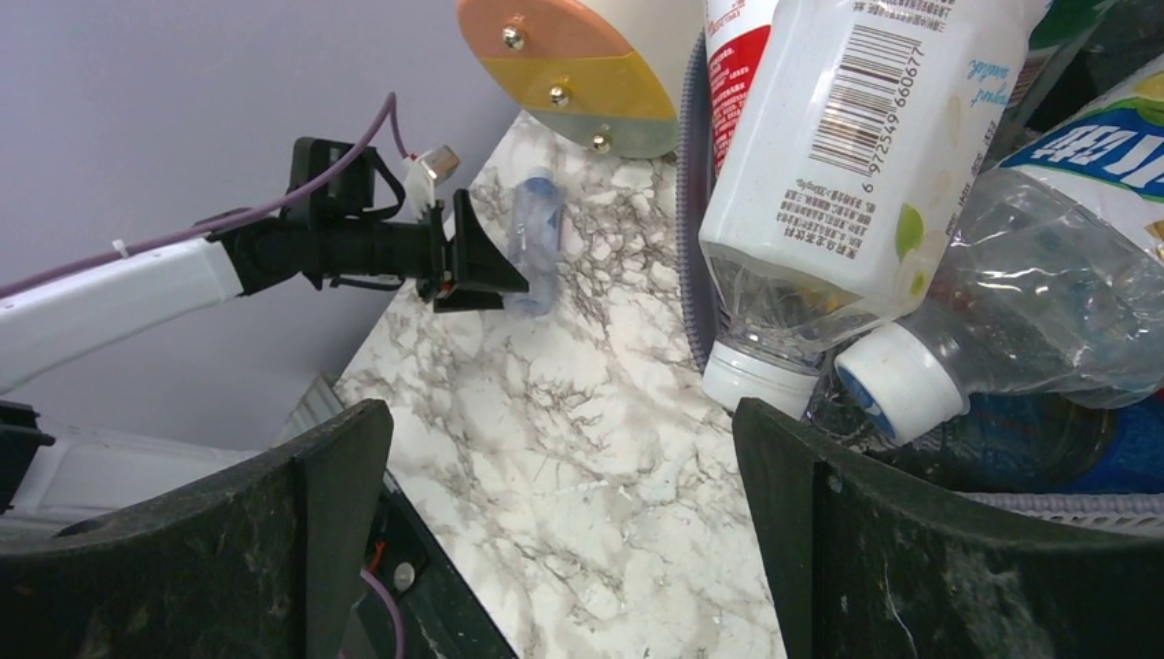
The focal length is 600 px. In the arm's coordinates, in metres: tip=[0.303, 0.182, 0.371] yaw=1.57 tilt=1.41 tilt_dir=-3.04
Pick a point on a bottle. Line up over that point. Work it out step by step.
Bottle: at (1037, 321)
Going straight down, the gripper lands at: (853, 563)
Gap right in the image ~ 0.107 m
Gap up in the image ~ 0.015 m
Image right, in the arm's axes = (cos(yaw), sin(yaw)) = (cos(1.57), sin(1.57)) = (0.001, 1.000)
Image up, in the arm's axes = (-sin(yaw), cos(yaw)) = (-1.000, 0.001)
Move = gap right * image right + gap up * image up = 0.107 * (0.001, 1.000) + 0.015 * (-1.000, 0.001) = (-0.015, 0.107) m
New position = tip + move = (0.303, 0.182) + (-0.015, 0.107) = (0.288, 0.289) m
Length of the move = sqrt((-0.015)**2 + 0.107**2) = 0.108 m
Already lined up (within 0.02 m)? 0.108 >= 0.02, so no
